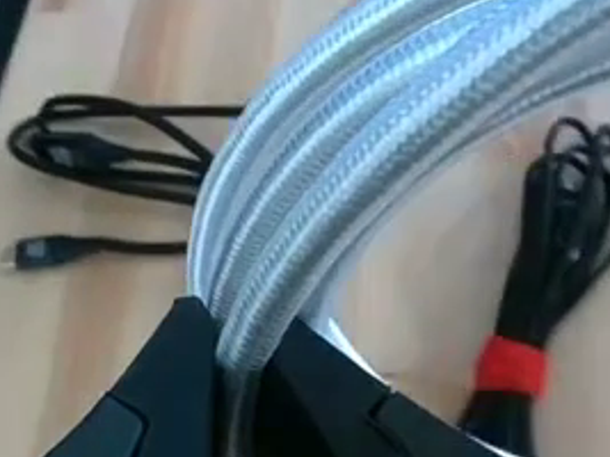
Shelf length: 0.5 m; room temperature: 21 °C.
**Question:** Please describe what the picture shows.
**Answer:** A dark gripper is holding a coil of pale braided cable above a light wooden surface, on which black cables are lying.

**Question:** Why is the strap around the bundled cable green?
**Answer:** The strap is red, not green.

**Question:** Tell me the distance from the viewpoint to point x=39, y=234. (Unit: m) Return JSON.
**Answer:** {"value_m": 0.320}

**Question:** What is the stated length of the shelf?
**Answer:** 0.5 m

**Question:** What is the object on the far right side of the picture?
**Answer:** It is a bundle of black cable held together by a red strap.

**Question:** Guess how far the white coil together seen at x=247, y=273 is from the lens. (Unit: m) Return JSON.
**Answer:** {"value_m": 0.095}

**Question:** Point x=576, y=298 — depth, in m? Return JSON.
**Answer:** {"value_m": 0.281}

